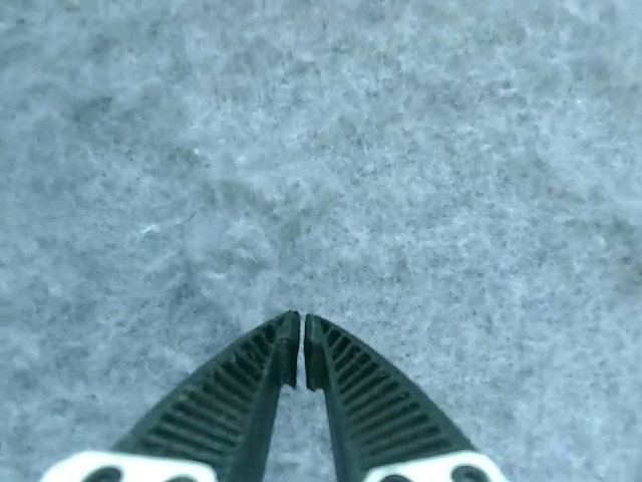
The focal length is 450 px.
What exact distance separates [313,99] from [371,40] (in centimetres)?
2.8

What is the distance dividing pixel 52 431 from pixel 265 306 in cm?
7.3

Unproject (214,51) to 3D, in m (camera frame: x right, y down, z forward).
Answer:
(-0.039, -0.063, 0.151)

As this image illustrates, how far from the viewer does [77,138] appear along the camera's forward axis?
149 millimetres

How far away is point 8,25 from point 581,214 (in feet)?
0.659

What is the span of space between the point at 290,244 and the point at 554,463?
0.098m

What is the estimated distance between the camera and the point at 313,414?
13.3 cm

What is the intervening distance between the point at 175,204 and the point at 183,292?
2.8 centimetres

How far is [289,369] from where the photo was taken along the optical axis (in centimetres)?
11.3

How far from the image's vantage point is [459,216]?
13.9cm

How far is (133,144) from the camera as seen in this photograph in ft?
0.484

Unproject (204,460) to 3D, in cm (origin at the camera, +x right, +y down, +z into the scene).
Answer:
(-2.2, 3.7, 7.6)

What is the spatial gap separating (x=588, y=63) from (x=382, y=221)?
83 millimetres

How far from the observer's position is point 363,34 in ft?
0.490

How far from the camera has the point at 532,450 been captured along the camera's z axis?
129 mm

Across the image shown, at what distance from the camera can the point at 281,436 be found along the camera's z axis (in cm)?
13.2

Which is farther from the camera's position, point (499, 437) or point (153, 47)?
point (153, 47)

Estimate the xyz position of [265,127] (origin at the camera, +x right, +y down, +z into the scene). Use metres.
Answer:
(-0.022, -0.037, 0.146)

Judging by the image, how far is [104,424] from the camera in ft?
0.442
